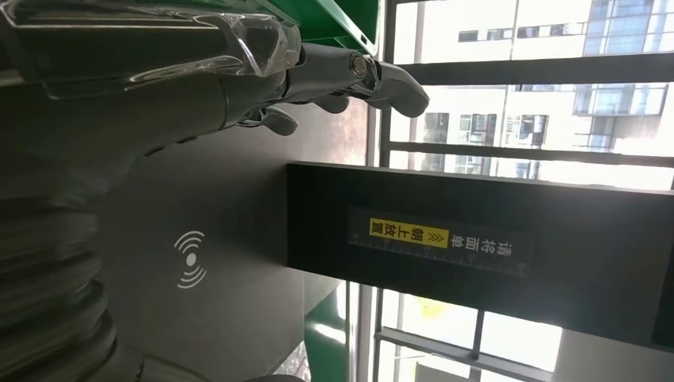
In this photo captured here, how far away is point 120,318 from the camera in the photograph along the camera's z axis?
248 mm

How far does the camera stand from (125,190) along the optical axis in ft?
0.81

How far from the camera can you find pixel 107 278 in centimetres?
23.6

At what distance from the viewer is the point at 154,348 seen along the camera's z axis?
0.28 m
